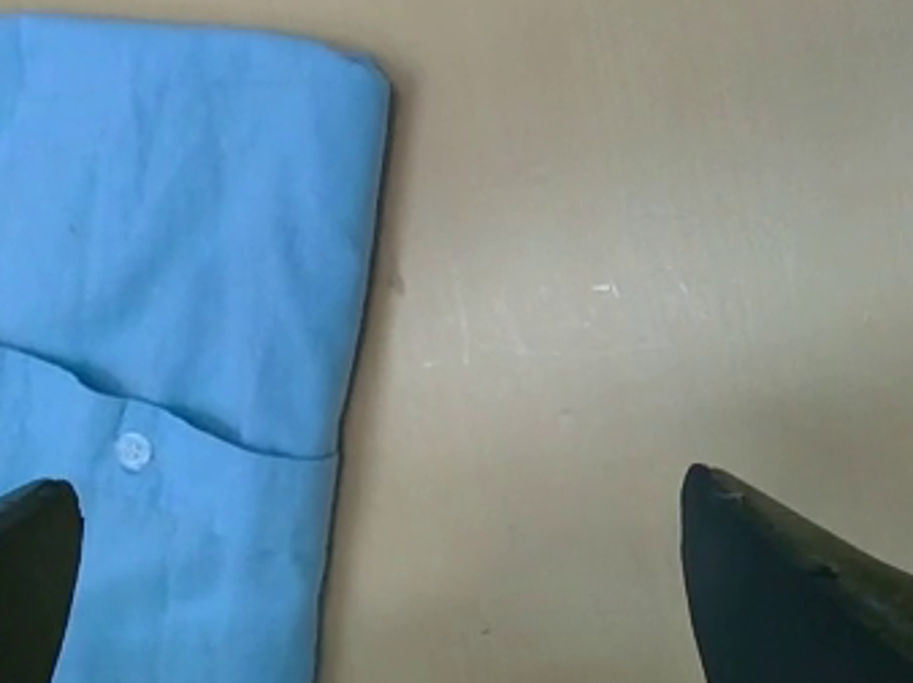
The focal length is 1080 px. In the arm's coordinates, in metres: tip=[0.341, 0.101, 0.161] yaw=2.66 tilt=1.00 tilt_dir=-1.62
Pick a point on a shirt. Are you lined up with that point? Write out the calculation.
Shirt: pixel (6, 304)
Spot straight below the gripper: (693, 437)
Error right in the picture ≈ -0.227 m
Error up in the picture ≈ 0.040 m
Picture right, in the arm's axes = (cos(yaw), sin(yaw)) = (cos(2.66), sin(2.66)) = (-0.886, 0.463)
Picture up, in the arm's axes = (-sin(yaw), cos(yaw)) = (-0.463, -0.886)
Move = error right × picture right + error up × picture up = -0.227 × (-0.886, 0.463) + 0.040 × (-0.463, -0.886) = (0.183, -0.141) m
Target = tip + move = (0.341, 0.101) + (0.183, -0.141) = (0.524, -0.040) m
Length of the move = √(0.183² + (-0.141)²) = 0.231 m
Lined up (within 0.02 m)? 0.231 ≥ 0.02, so no
